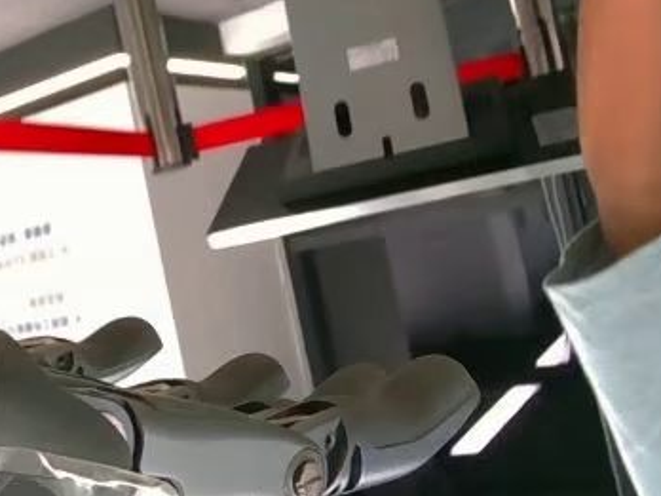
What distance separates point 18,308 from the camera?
3.139 metres

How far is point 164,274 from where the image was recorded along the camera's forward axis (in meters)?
2.944

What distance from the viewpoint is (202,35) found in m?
3.522

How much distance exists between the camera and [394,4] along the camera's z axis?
1.055 metres

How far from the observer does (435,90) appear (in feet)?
3.391

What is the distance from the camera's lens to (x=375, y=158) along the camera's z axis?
104.3 centimetres

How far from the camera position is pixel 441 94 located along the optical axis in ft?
3.385

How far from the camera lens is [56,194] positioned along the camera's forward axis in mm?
3033

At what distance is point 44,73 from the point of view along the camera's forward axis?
10.281 ft
